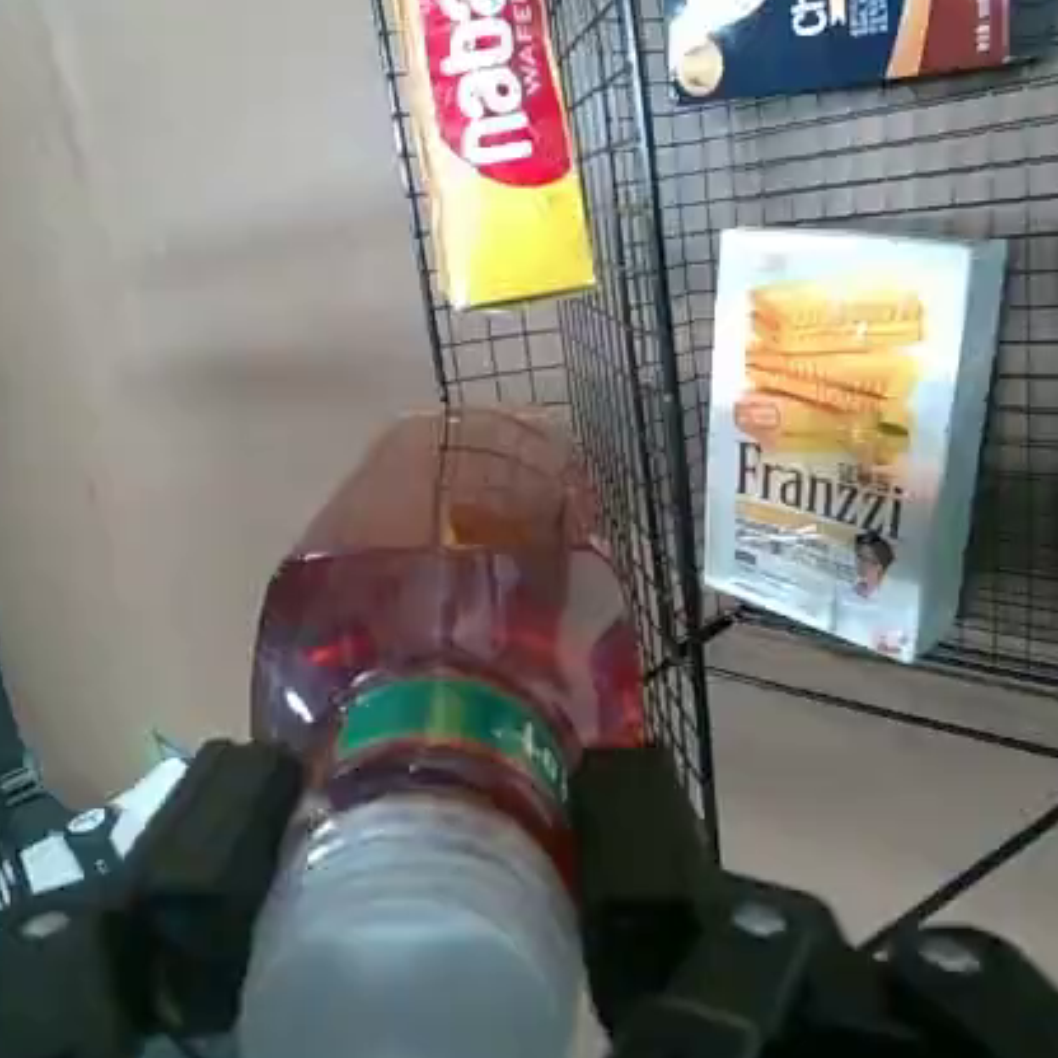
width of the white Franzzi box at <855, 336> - 10.1 centimeters
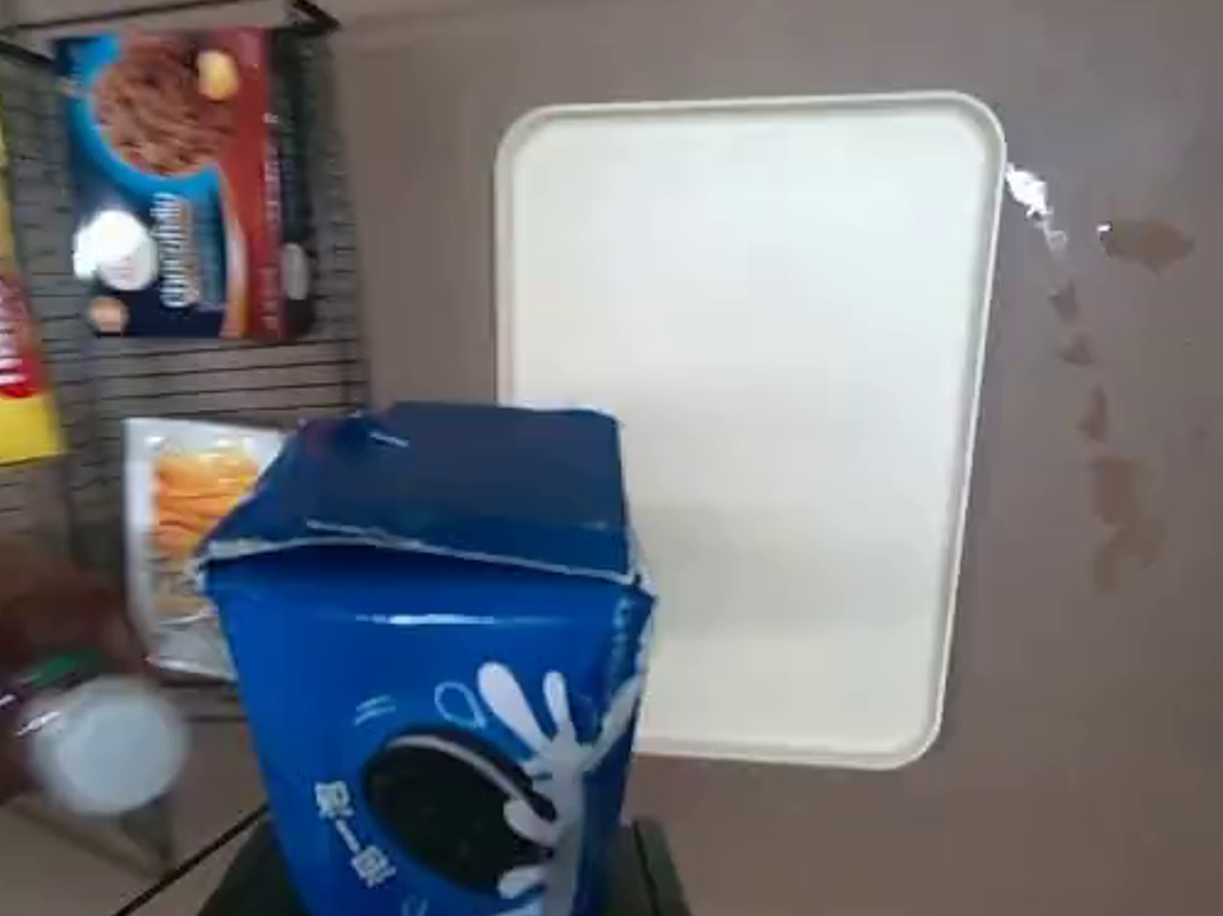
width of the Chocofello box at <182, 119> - 12.4 centimeters
